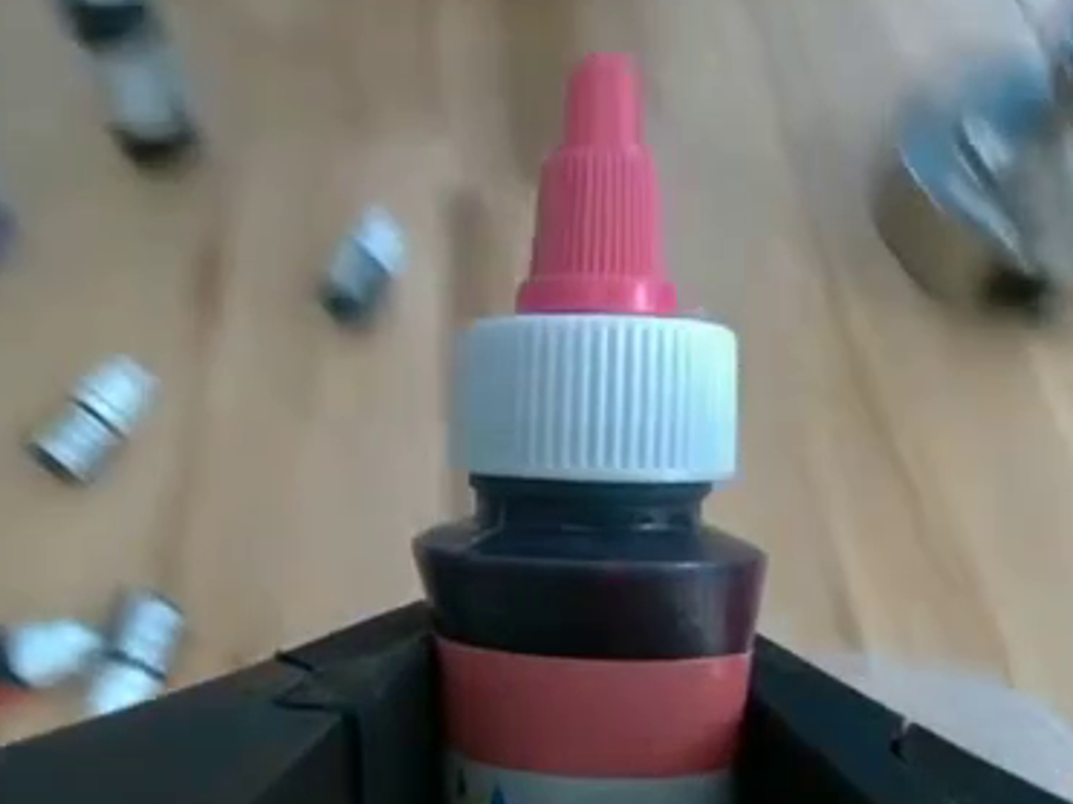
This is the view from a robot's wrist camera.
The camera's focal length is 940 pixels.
How long is the white cap at (594, 397)? Reply in plain English.

Around 27 millimeters, longest side.

Taking depth into account, what's the distance between the white cap at (594, 397) and the red-capped food coloring bottle at (594, 594)? Reply in plain English.

Looks like 17 millimeters.

Jaw opening for the white cap at (594, 397)? Reply in plain English.

That'd be about 14 millimeters.

Camera distance of the white cap at (594, 397)? Reply in plain English.

Depth: 82 millimeters.

